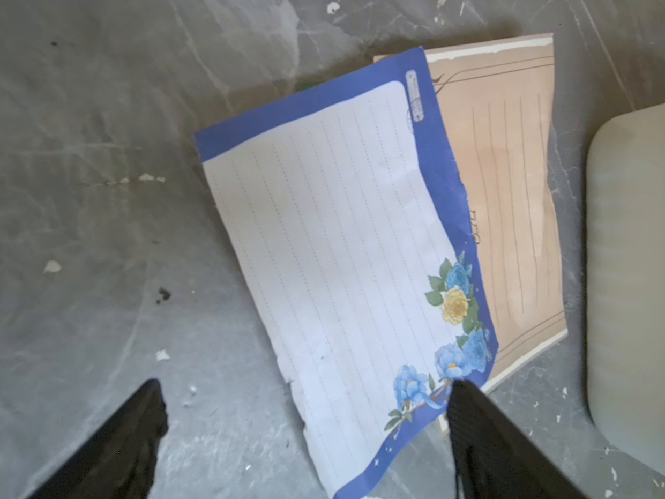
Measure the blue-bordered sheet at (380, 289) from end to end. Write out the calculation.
Physical size ≈ 16.6 cm
Edge pixels: (306, 91), (430, 422)
Size in the image = √((430 - 306)² + (422 - 91)²) = 353 px
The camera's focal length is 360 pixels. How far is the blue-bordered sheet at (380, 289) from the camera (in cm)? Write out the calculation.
Depth = focal length · physical size / size in the image = 360 · 16.6 / 353 = 16.9 cm
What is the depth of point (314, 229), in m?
0.163
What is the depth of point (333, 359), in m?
0.160
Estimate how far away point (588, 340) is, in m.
0.256
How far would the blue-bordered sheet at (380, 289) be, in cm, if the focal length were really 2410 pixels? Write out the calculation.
Depth = focal length · physical size / size in the image = 2410 · 16.6 / 353 = 113.3 cm
